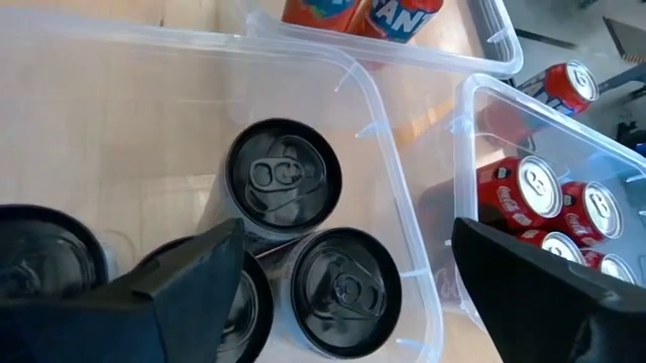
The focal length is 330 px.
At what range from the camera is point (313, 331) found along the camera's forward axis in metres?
0.134

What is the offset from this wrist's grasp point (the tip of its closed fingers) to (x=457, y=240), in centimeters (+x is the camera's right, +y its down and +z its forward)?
(3.5, 0.1, 0.1)

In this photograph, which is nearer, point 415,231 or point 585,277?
point 585,277

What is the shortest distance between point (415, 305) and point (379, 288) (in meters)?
0.035

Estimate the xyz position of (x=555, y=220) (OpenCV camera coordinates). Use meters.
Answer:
(0.215, 0.036, 0.299)

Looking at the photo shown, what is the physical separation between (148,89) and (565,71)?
45.2 centimetres

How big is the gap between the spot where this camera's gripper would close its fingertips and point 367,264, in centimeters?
5.0

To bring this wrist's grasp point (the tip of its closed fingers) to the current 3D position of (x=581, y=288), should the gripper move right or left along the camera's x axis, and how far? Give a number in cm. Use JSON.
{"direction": "right", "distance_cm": 4.1}

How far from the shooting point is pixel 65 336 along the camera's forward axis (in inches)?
1.55

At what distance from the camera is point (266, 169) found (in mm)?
148

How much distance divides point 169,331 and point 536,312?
0.079m

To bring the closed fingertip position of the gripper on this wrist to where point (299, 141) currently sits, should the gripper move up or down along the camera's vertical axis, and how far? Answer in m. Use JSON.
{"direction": "up", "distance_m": 0.037}

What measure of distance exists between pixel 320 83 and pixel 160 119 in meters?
0.162

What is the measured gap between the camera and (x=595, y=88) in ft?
1.302

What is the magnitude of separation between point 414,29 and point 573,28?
10.798 feet

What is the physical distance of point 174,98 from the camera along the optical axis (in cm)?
29.9

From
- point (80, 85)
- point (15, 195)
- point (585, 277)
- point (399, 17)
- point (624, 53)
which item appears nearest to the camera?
point (585, 277)

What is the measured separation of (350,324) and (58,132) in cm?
26.4

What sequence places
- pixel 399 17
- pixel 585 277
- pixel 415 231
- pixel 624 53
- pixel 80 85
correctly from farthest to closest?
pixel 624 53, pixel 399 17, pixel 80 85, pixel 415 231, pixel 585 277

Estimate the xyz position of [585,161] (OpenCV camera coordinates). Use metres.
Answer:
(0.255, -0.019, 0.313)

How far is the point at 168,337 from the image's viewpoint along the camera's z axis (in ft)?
0.203

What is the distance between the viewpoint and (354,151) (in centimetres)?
36.3

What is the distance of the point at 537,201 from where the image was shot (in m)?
0.270

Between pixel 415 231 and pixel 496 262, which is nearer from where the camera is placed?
pixel 496 262

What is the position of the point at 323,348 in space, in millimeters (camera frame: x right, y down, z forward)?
(1, 67, 132)

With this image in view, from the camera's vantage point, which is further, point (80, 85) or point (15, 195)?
point (80, 85)

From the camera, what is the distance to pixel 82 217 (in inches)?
9.51
